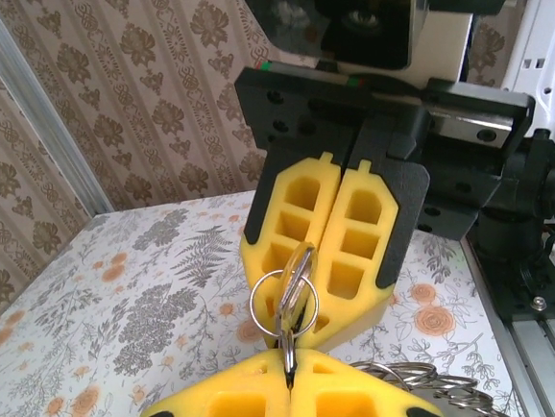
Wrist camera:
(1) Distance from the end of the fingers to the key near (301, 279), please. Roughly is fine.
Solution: Close to 3 cm.
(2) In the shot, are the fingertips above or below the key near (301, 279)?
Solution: The fingertips appear below the key near (301, 279) in the shot.
